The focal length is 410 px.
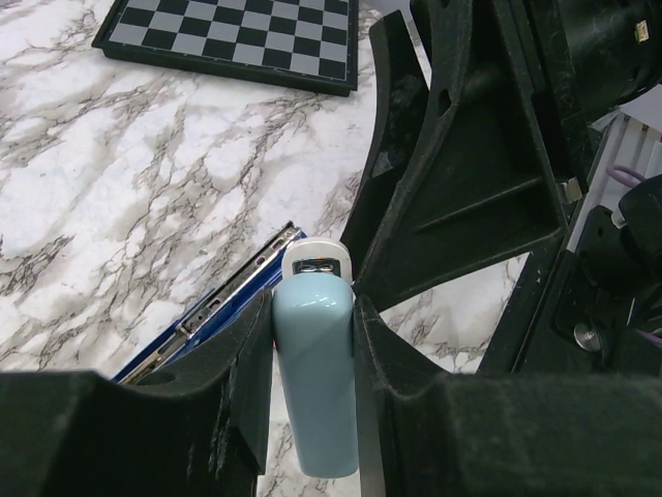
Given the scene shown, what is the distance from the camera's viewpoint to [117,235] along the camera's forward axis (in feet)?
1.24

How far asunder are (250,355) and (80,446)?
0.06 m

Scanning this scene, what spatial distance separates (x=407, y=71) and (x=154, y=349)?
267 millimetres

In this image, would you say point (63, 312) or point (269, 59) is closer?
point (63, 312)

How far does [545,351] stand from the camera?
0.40m

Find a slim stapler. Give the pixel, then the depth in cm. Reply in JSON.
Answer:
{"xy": [313, 414], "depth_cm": 15.4}

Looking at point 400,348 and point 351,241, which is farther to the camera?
point 351,241

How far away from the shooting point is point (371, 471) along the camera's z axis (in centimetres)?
7.9

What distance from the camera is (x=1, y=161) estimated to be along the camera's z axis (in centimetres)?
39.6

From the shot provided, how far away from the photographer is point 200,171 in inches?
16.97

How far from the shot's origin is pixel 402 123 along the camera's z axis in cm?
18.5

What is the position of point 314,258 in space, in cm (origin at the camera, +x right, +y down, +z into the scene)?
(-0.8, 0.2, 16.7)

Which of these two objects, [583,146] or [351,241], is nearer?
[583,146]

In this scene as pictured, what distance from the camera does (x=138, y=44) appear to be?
479 mm

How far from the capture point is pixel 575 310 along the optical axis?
0.42m

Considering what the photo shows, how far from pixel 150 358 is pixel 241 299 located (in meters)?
0.09

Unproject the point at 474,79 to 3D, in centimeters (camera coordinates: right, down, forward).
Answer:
(4.6, -5.7, 13.1)

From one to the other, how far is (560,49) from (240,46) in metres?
0.47
